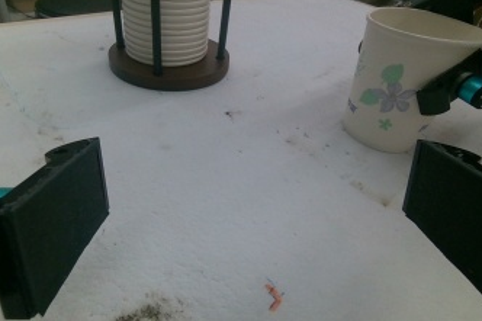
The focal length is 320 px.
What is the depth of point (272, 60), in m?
0.329
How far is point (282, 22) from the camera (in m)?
0.447
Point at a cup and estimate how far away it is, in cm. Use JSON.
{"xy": [417, 41], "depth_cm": 17.2}
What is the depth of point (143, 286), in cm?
12.1
